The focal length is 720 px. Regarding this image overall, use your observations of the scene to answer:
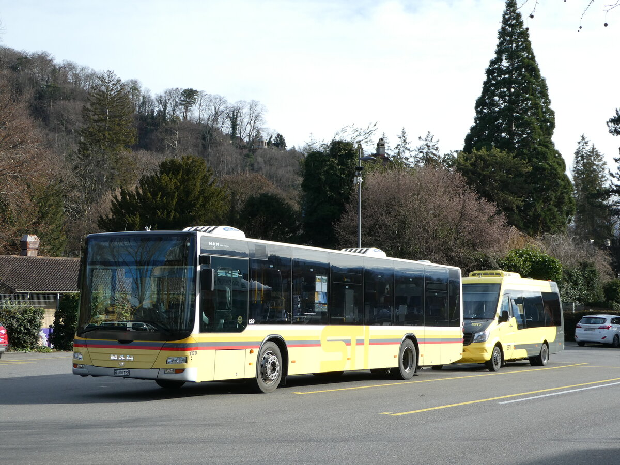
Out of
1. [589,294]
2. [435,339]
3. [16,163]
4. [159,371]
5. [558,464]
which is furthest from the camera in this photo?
[589,294]

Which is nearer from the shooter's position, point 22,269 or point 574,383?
point 574,383

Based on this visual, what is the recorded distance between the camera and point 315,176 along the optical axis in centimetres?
5278

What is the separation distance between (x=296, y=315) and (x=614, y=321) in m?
27.9

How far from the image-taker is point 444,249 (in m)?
41.0

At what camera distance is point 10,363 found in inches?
823

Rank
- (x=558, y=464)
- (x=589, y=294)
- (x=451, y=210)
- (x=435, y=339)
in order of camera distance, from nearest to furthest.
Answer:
(x=558, y=464), (x=435, y=339), (x=451, y=210), (x=589, y=294)

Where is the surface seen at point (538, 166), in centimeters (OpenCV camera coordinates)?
(2050, -597, 6462)

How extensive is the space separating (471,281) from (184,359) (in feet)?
41.0

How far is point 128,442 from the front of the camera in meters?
7.96

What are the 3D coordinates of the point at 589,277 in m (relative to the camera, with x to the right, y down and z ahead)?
(21.83, 3.53, 56.09)

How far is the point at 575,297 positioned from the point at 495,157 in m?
13.2

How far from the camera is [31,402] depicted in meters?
11.4

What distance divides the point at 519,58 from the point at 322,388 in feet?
199

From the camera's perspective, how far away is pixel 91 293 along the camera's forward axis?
41.2ft

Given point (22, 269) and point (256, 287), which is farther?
point (22, 269)

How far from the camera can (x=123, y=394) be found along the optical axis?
42.9 feet

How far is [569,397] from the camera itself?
13828mm

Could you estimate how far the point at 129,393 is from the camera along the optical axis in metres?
13.3

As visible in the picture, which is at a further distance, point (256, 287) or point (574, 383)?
point (574, 383)

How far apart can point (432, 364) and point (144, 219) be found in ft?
141

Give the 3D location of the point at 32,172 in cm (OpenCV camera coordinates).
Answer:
(-1253, -272, 3244)

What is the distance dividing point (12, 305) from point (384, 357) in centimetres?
1750
